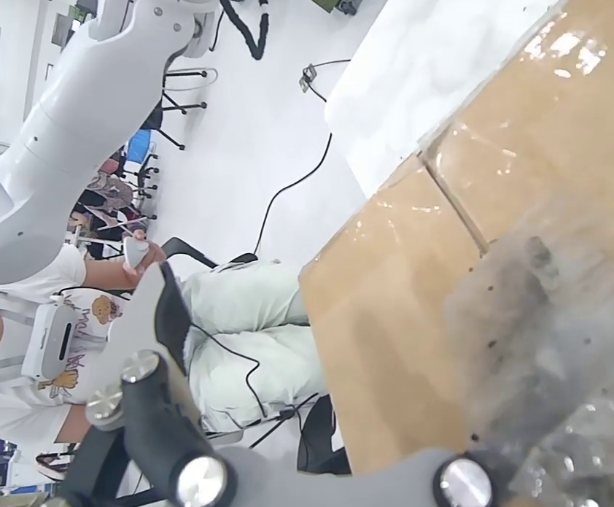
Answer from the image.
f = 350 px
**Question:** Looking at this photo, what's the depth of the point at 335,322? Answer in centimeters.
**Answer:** From where the picture was taken, the point at 335,322 is about 18.4 centimetres away.

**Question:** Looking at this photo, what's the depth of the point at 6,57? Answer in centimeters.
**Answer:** From where the picture was taken, the point at 6,57 is about 479.6 centimetres away.

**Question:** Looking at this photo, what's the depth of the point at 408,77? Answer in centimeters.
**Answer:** From where the picture was taken, the point at 408,77 is about 39.2 centimetres away.

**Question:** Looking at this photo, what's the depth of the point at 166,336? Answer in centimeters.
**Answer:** From where the picture was taken, the point at 166,336 is about 10.1 centimetres away.

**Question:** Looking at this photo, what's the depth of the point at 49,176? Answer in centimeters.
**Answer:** From where the picture was taken, the point at 49,176 is about 36.2 centimetres away.

